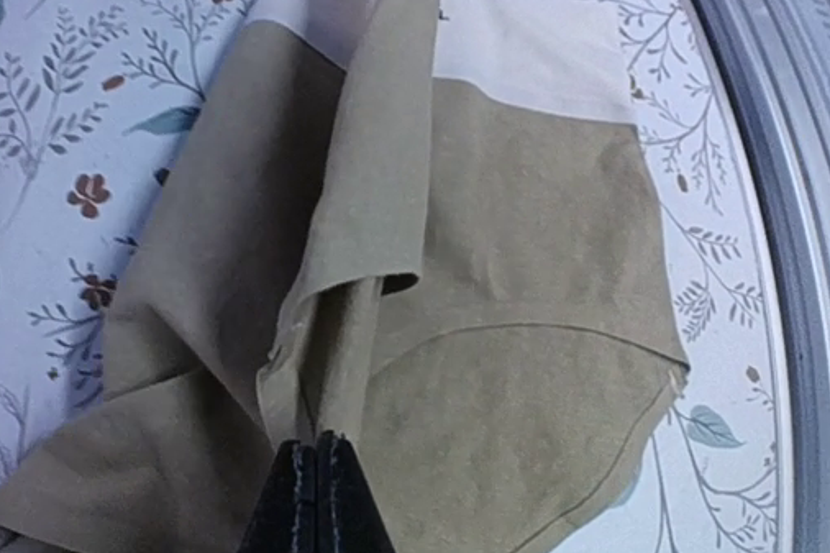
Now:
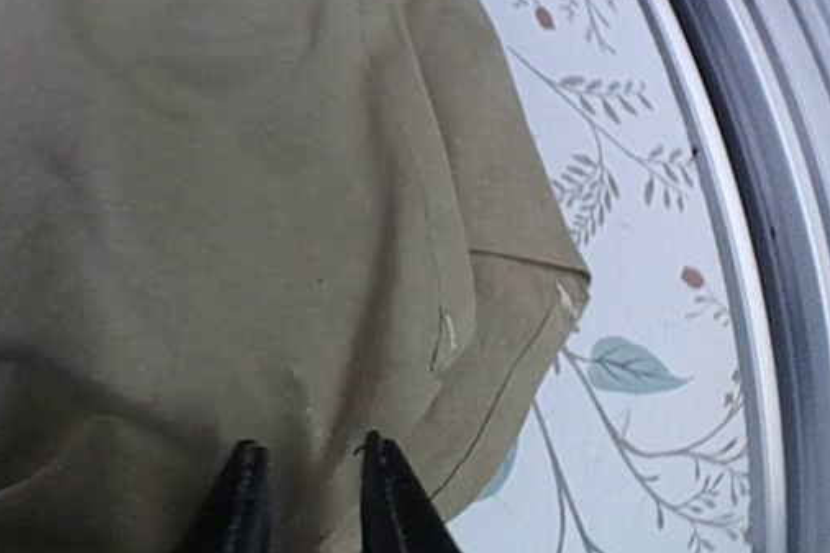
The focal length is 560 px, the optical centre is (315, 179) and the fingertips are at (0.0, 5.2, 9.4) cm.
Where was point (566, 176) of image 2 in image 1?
[685, 294]
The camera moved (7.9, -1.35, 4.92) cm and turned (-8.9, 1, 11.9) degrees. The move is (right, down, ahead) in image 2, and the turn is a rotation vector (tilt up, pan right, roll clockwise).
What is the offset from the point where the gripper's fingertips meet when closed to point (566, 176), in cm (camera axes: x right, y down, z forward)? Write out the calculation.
Match in image 1: (685, 294)
Lens distortion: too large to triangulate
Estimated depth ≈ 14.0 cm
Right of the camera ≈ 6.8 cm
Down from the camera ≈ -0.1 cm
Offset = (right, down, depth) - fingertips = (6.8, -0.1, 14.0) - (0.0, 5.2, 9.4) = (6.8, -5.3, 4.6) cm
If I closed now, would that point be between the fingertips? no
